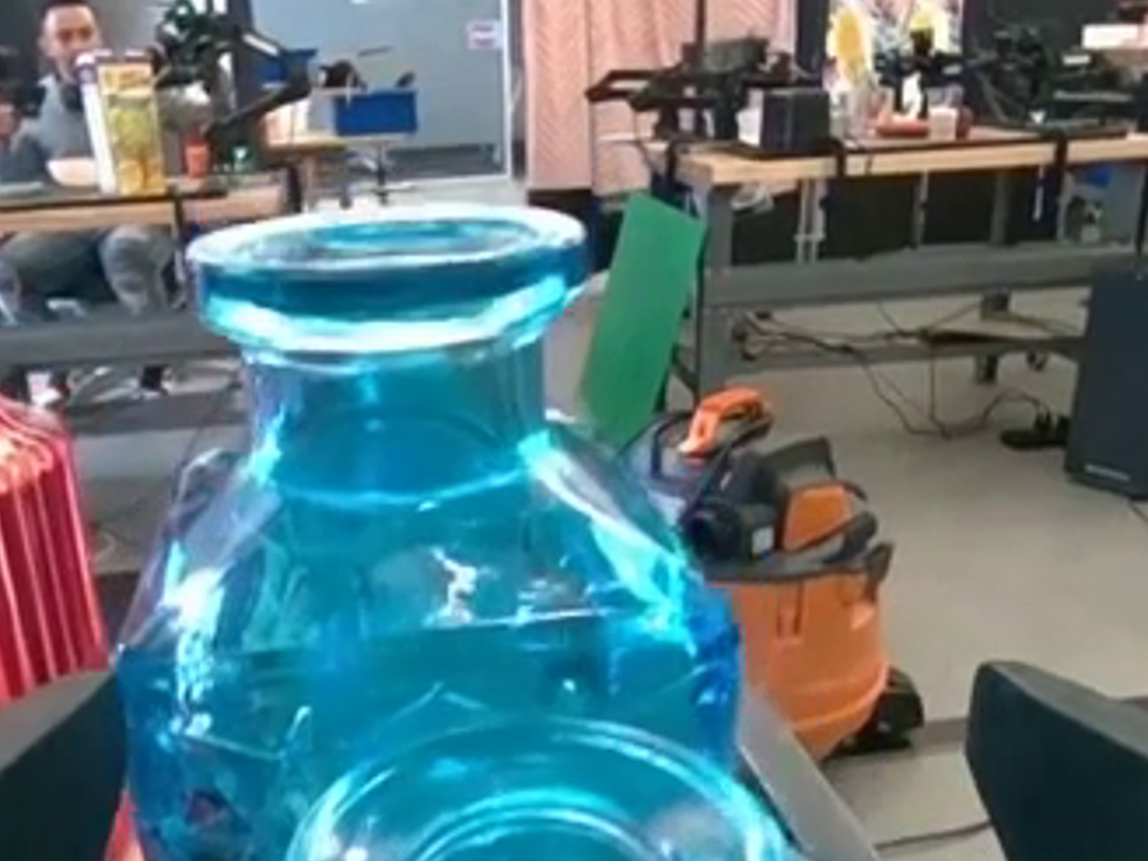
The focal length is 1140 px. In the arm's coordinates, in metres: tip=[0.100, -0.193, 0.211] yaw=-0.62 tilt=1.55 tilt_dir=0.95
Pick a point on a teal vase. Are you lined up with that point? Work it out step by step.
Teal vase: at (442, 589)
Going straight down, the gripper lands at: (556, 712)
Gap right in the image ≈ -0.010 m
Gap up in the image ≈ 0.009 m
Image right, in the arm's axes = (cos(yaw), sin(yaw)) = (cos(-0.62), sin(-0.62)) = (0.814, -0.581)
Image up, in the arm's axes = (-sin(yaw), cos(yaw)) = (0.581, 0.814)
Move = gap right × image right + gap up × image up = -0.010 × (0.814, -0.581) + 0.009 × (0.581, 0.814) = (-0.003, 0.013) m
New position = tip + move = (0.100, -0.193) + (-0.003, 0.013) = (0.097, -0.180) m
Distance to move = √((-0.003)² + 0.013²) = 0.013 m
Lined up (within 0.02 m)? 0.013 < 0.02, so yes
